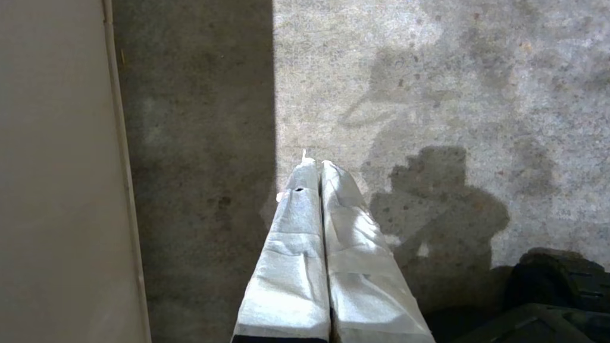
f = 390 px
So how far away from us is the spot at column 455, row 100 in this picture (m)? The depth of the spot at column 455, row 100 is 0.489 m.
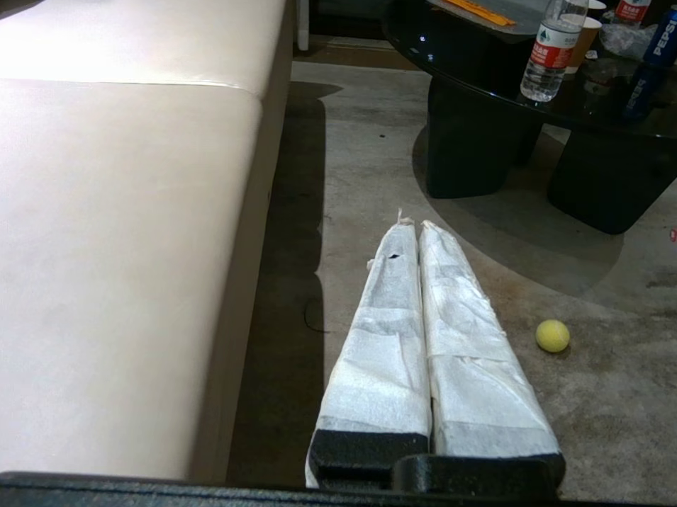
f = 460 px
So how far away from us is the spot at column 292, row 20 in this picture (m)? The depth of the spot at column 292, row 20 is 1.259 m.
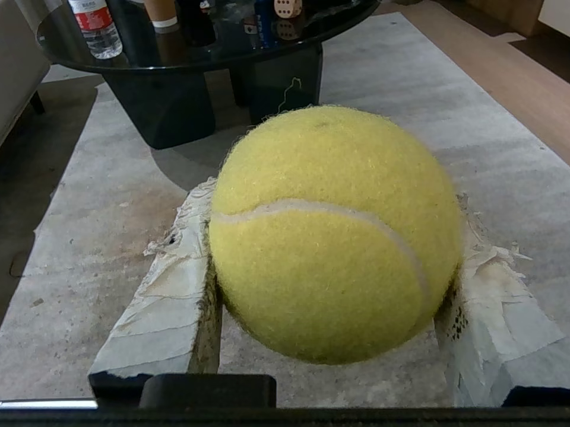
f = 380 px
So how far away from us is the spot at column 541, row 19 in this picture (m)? The depth of the spot at column 541, row 19 is 1.532 m.
